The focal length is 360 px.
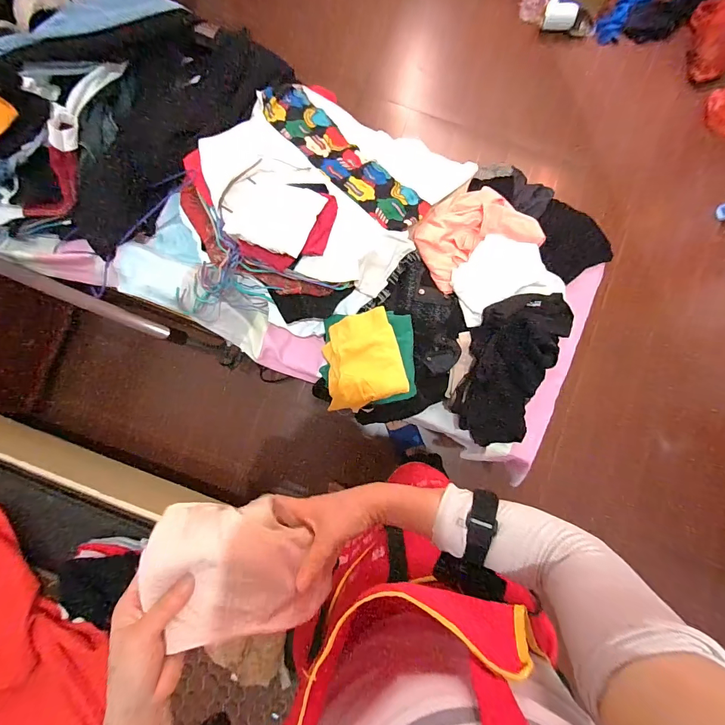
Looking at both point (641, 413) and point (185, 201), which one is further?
point (641, 413)

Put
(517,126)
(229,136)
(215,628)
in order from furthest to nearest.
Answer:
(517,126)
(229,136)
(215,628)

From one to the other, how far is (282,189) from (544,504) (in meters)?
1.428

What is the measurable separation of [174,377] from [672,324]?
171.8 cm

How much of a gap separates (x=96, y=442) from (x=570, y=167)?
1.930 metres

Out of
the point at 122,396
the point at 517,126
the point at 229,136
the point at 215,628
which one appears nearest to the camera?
the point at 215,628

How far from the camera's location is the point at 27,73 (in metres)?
0.708

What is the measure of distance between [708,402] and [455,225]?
51.30 inches

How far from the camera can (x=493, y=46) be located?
1462 millimetres

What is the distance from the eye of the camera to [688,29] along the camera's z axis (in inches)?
48.23

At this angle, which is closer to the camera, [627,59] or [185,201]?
[185,201]

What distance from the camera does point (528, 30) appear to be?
1.398 metres

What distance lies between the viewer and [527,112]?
1415 millimetres

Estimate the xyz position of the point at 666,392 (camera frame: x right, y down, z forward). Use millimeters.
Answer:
(1061, 105, 1264)

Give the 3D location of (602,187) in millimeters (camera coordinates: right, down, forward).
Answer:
(880, -641, 1329)

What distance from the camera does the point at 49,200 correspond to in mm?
808

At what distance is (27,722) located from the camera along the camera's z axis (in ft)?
2.671

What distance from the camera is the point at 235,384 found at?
123.0cm

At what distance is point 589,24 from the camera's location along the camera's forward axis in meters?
1.325

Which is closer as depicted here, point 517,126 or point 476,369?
point 476,369

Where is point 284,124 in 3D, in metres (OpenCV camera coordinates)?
(-0.166, -0.503, 0.766)

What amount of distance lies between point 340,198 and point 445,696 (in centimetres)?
70.2

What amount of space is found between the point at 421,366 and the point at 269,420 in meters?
0.697
